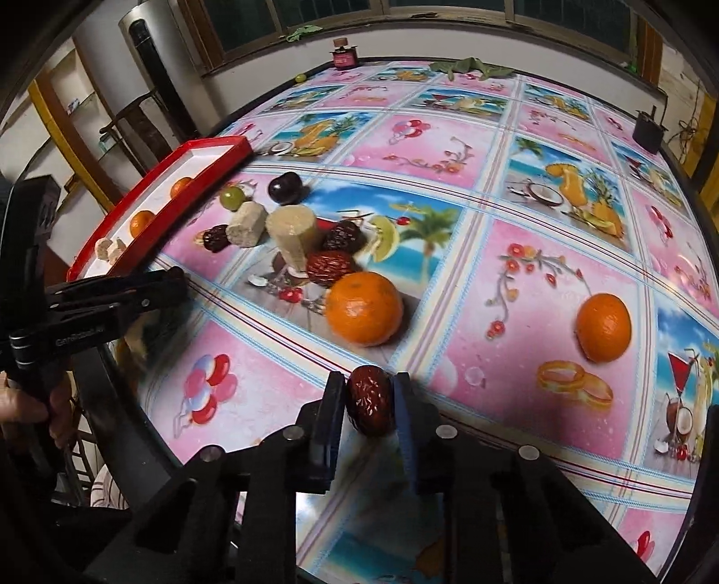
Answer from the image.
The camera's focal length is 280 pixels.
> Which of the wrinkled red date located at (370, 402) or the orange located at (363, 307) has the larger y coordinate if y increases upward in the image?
the orange
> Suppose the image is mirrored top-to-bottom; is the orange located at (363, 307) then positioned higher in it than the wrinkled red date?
no
